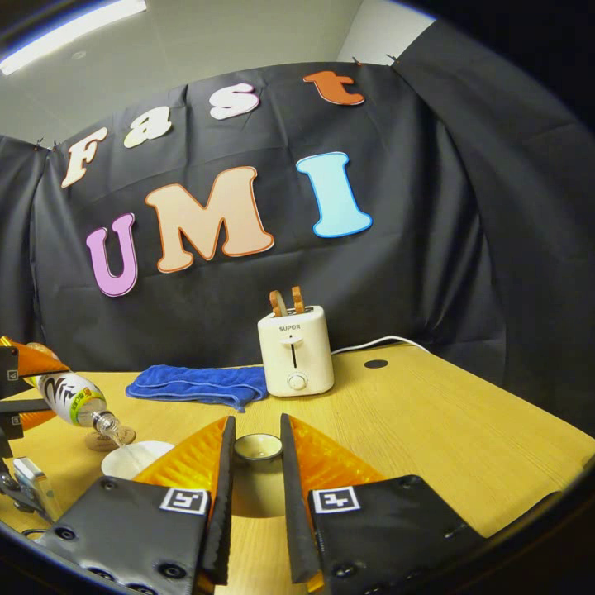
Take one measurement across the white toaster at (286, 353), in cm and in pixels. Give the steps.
True size ≈ 12.4 cm
Edges: (262, 357), (329, 347)
Apparent size = √((329 - 262)² + (357 - 347)²) = 68 px
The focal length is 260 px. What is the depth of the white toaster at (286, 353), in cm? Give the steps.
Distance from the camera = focal length · true size / apparent size = 260 · 12.4 / 68 = 47.4 cm
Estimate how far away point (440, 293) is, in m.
0.609
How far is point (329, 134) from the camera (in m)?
0.702
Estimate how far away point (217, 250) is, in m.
0.801
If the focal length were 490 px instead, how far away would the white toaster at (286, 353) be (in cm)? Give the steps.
Distance from the camera = focal length · true size / apparent size = 490 · 12.4 / 68 = 89.4 cm
